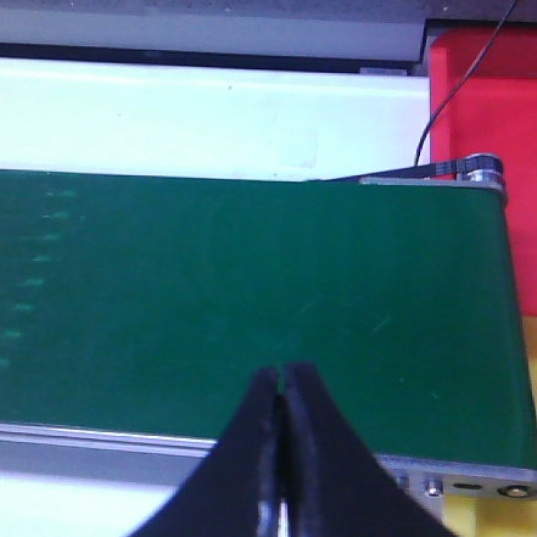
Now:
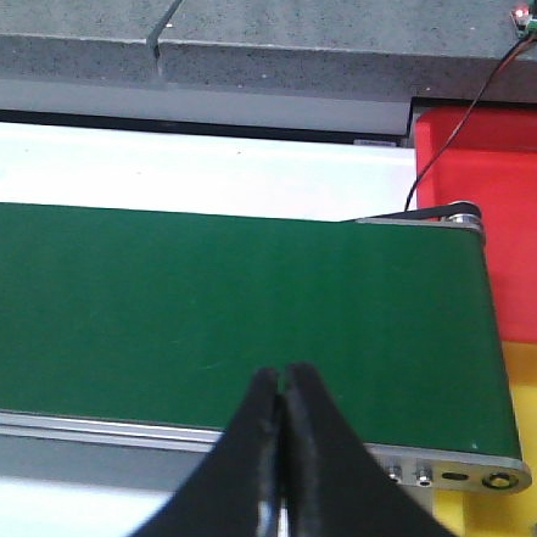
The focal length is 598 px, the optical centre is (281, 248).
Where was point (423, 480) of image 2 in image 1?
[432, 492]
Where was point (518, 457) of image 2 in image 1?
out of view
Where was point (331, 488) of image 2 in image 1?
on the gripper
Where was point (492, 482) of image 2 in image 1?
[509, 492]
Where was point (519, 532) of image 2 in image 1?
[535, 529]
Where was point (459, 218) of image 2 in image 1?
[478, 175]
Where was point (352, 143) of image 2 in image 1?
[358, 72]
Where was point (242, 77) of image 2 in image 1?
out of view
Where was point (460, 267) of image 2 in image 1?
[479, 237]
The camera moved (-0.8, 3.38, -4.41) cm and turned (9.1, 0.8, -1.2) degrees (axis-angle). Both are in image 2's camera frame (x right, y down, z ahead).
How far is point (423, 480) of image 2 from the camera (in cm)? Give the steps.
In image 1: (432, 492)
Lens distortion: small
Corrected for the turn = (432, 492) rotated by (-9.1, -0.8, 1.2) degrees = (429, 614)
Shift in y = 614 - 480 = 134 px
Pixels from centre = 614 - 248 = 366 px
Depth = (focal length * move down - pixels from centre * move ahead) / shift = (598 * 3.38 - 366 * (-4.41)) / 134 = (2021.24 - (-1614.06)) / 134 = 3635.3 / 134 = 27.1 cm
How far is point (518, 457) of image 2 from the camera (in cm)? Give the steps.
In image 1: out of view, so can't triangulate
Estimated depth ≈ 26.9 cm
